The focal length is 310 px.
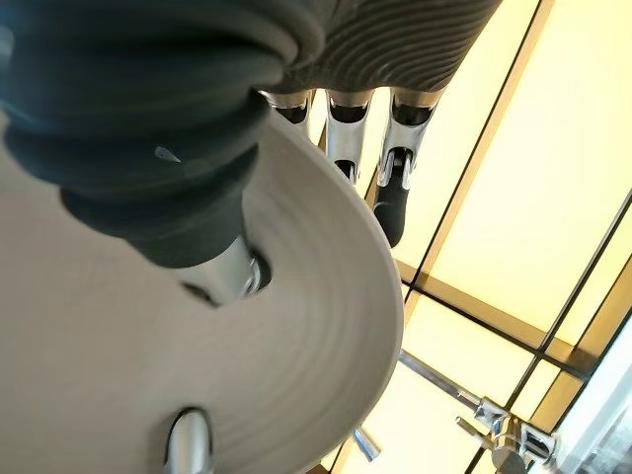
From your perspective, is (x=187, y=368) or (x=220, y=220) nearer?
(x=220, y=220)

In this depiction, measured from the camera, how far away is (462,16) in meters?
0.07

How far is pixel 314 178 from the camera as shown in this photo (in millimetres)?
96

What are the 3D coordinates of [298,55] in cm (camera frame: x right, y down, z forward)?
(0.0, -3.9, 6.2)

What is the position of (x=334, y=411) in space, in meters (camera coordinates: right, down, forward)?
(0.017, 0.080, 0.158)

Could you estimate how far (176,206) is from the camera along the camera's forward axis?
0.203 ft

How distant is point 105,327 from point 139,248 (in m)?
0.09

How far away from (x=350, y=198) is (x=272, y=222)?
0.04 meters

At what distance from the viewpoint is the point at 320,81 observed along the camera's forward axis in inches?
3.62

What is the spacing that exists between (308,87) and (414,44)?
0.04m

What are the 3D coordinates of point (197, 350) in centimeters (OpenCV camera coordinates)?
(-5.1, 4.9, 15.6)

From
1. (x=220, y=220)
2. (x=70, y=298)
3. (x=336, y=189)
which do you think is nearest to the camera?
(x=220, y=220)

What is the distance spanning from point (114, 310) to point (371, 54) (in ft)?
0.46

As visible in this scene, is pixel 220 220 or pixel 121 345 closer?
pixel 220 220

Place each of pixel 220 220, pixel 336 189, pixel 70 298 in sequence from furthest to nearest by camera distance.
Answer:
pixel 70 298, pixel 336 189, pixel 220 220

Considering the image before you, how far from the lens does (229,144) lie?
0.198ft

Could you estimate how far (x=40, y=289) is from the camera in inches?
5.11

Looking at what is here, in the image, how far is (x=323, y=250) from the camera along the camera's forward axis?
12.3 centimetres

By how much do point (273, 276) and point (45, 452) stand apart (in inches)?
5.65

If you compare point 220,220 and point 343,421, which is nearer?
point 220,220

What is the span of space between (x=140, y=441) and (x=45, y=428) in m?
0.04

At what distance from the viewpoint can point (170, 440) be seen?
0.17m

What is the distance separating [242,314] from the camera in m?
0.15
